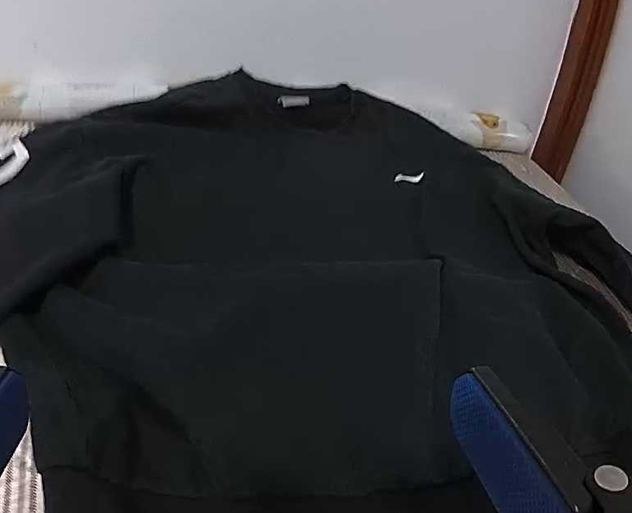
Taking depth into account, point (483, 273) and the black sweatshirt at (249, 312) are 23.5 centimetres apart.
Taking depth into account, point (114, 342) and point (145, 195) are 20.7 centimetres apart.
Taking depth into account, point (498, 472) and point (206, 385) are 22.4 centimetres apart.
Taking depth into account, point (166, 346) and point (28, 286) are 11.6 centimetres apart.
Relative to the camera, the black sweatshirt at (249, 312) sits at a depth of 34.1 centimetres.
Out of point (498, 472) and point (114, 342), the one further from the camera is point (114, 342).
